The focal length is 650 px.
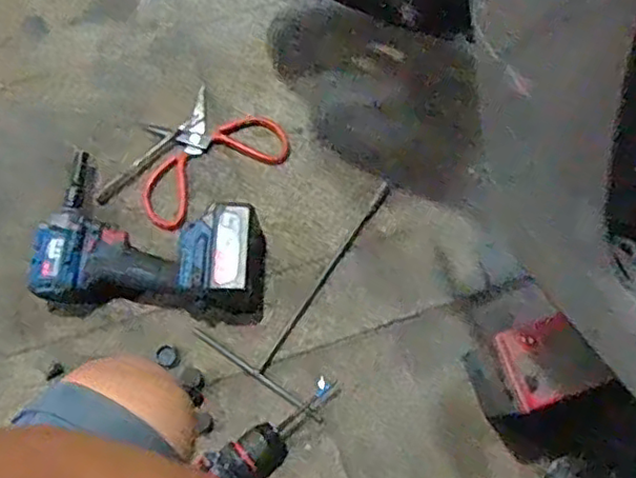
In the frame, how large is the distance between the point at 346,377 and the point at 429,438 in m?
0.11

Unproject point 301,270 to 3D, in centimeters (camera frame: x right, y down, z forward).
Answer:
(-2.0, 3.7, 78.0)

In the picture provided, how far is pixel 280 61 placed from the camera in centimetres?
86.5

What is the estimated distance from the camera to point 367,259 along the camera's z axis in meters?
0.79

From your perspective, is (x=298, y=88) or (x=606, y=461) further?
(x=298, y=88)

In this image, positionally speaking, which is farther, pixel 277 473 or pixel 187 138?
pixel 187 138

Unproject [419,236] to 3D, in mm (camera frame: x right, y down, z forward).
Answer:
(124, -3, 794)

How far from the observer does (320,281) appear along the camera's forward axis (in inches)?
30.58

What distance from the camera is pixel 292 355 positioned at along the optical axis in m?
0.75

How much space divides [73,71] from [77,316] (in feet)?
1.07

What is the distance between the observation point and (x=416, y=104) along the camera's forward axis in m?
0.82

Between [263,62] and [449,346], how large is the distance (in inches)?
17.32

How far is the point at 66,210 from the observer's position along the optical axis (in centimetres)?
76.1

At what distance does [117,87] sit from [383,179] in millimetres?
370

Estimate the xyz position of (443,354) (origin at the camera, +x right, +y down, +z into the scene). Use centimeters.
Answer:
(14.4, 13.3, 75.0)

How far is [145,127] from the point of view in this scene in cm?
84.9

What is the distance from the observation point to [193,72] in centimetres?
86.5

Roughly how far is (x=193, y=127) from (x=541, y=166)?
42.8 centimetres

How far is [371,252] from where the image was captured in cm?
78.8

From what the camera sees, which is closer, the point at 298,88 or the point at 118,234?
the point at 118,234

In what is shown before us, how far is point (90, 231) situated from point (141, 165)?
0.367ft
